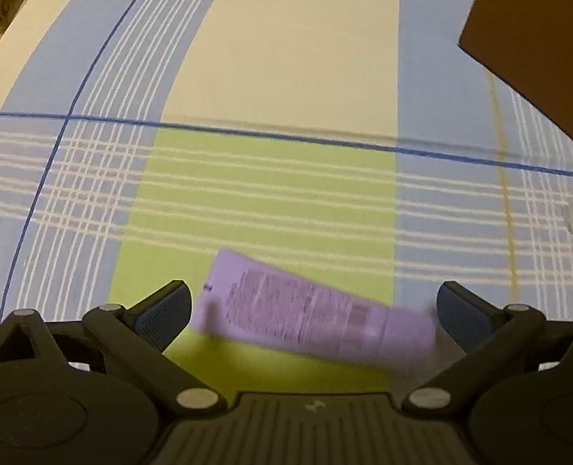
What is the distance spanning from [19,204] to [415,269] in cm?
24.2

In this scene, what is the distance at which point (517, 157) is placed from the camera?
0.218 metres

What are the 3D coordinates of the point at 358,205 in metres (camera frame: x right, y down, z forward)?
(0.039, -0.014, 0.211)

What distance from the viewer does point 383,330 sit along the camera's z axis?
0.542 ft

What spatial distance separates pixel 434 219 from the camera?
0.207m

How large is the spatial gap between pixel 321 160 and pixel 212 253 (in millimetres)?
80

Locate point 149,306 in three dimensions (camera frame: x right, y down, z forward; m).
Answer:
(-0.042, 0.023, 0.114)

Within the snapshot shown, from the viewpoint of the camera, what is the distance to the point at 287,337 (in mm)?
171

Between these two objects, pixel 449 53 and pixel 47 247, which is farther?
pixel 449 53

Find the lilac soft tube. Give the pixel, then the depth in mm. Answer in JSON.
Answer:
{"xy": [309, 314], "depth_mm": 171}

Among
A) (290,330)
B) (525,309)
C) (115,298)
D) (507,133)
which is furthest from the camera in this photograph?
(507,133)

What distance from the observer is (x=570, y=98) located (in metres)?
0.198

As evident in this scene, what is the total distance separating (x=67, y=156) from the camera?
0.736 feet

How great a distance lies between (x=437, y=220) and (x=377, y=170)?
0.044 m

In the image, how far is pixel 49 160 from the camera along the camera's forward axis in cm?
22.4

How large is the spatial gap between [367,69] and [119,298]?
0.206 m

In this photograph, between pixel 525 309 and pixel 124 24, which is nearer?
pixel 525 309

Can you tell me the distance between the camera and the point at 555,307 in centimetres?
18.5
